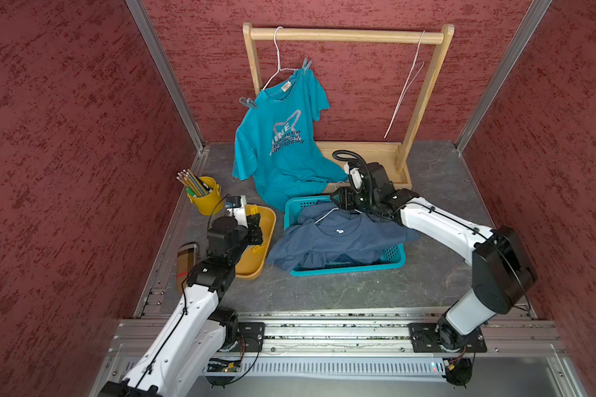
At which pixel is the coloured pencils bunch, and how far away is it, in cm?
(195, 186), 92.6 cm
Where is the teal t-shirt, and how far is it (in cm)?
(278, 144), 99.3 cm
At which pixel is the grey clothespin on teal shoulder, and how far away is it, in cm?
(249, 102), 70.9 cm
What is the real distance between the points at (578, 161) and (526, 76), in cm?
33.7
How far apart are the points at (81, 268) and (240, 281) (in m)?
0.392
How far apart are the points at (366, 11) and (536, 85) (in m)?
0.572
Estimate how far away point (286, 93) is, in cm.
84.8
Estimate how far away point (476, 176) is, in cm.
116.1
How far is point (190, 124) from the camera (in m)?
1.149
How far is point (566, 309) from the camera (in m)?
0.735
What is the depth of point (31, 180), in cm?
53.2
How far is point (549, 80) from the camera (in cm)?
79.3
